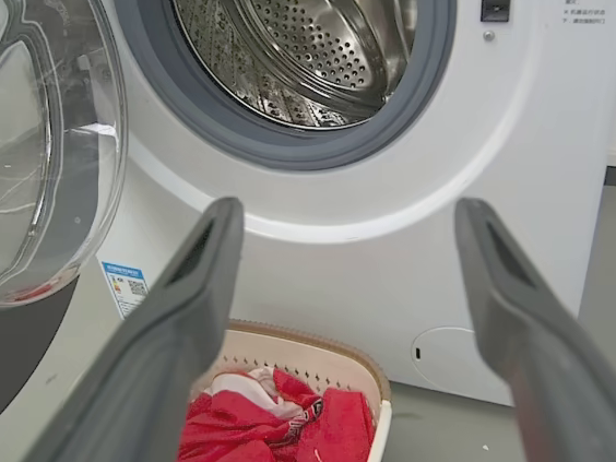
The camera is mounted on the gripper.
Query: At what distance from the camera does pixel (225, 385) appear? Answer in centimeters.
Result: approximately 62.1 centimeters
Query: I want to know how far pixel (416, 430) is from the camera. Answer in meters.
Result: approximately 0.661 meters
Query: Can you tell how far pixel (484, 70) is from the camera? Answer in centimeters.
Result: approximately 43.7 centimeters
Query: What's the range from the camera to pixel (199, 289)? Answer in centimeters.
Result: approximately 9.0 centimeters
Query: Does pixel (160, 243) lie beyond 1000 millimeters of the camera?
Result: no
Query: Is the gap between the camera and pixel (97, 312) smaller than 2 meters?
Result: yes
